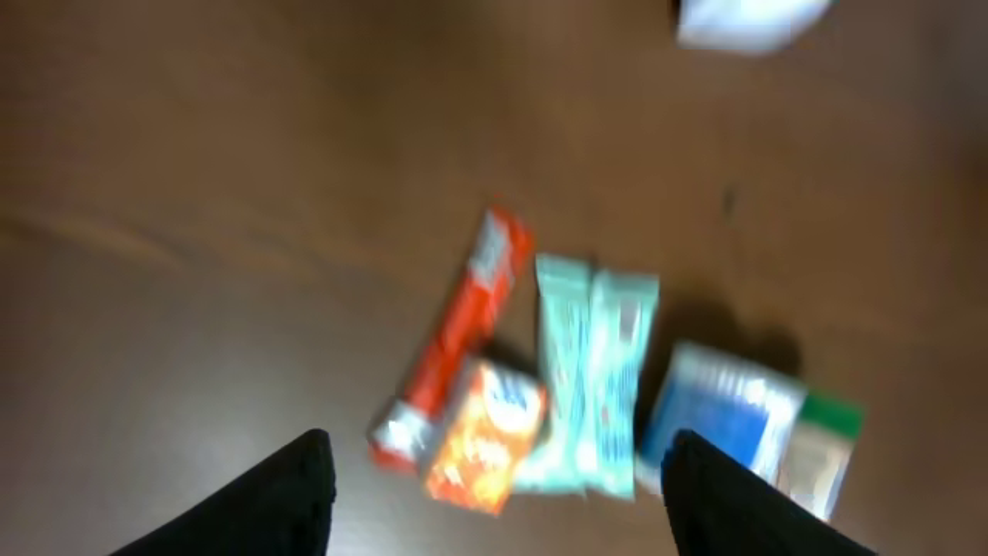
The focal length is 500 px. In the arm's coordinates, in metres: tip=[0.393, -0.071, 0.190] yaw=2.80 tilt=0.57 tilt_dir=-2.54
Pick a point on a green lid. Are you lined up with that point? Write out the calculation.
Green lid: at (825, 411)
Spot straight below the gripper: (371, 335)
Offset right in the picture ~ 0.277 m
Offset up in the picture ~ -0.050 m
Picture right, in the arm's axes = (cos(yaw), sin(yaw)) = (cos(2.80), sin(2.80)) = (-0.942, 0.335)
Picture up, in the arm's axes = (-sin(yaw), cos(yaw)) = (-0.335, -0.942)
Move = offset right * picture right + offset up * picture up = 0.277 * (-0.942, 0.335) + (-0.050) * (-0.335, -0.942) = (-0.244, 0.140) m
New position = tip + move = (0.393, -0.071) + (-0.244, 0.140) = (0.149, 0.069) m
Length of the move = sqrt((-0.244)**2 + 0.140**2) = 0.281 m
Lined up (within 0.02 m)? 0.281 >= 0.02, so no
